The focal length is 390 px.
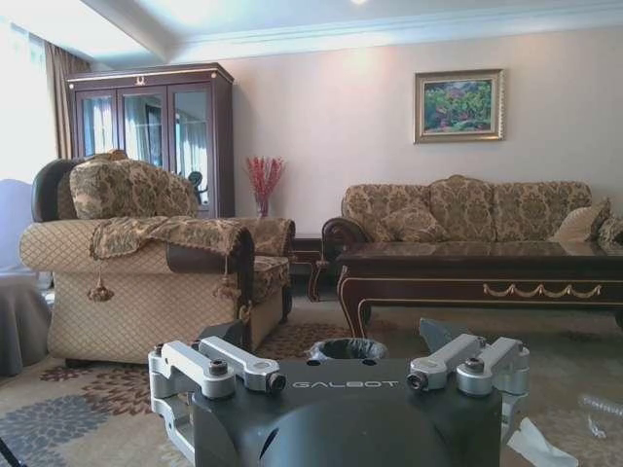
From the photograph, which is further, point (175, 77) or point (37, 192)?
point (175, 77)

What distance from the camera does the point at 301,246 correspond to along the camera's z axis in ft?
9.854

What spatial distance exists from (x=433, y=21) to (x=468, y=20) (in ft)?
1.026

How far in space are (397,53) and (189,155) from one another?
2.202 meters

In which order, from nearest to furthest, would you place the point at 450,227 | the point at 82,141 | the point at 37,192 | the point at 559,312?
the point at 37,192, the point at 559,312, the point at 450,227, the point at 82,141

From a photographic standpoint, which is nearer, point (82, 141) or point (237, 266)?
point (237, 266)

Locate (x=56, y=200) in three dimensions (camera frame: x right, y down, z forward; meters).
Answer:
(-1.127, -0.167, 1.663)

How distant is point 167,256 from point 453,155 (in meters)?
2.961

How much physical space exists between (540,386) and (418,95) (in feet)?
9.343

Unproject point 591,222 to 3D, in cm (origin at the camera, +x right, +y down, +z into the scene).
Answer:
(197.2, -11.9, 271.4)

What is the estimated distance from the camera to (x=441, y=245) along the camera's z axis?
2066mm

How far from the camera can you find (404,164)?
367.2cm

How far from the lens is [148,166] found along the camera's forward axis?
2.046 m

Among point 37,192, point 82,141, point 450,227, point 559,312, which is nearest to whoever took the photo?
point 37,192

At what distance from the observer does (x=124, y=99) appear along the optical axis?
3652 millimetres

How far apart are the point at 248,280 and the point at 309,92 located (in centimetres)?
265.4

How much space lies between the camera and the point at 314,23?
3668mm

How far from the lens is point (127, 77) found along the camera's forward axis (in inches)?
140.27

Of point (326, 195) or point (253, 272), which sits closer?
point (253, 272)

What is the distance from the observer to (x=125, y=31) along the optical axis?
333.1 cm

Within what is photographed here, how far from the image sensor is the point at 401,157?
12.043 ft

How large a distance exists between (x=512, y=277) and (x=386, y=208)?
1834 mm

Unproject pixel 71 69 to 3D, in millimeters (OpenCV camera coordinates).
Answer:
(-2461, -1718, 3845)
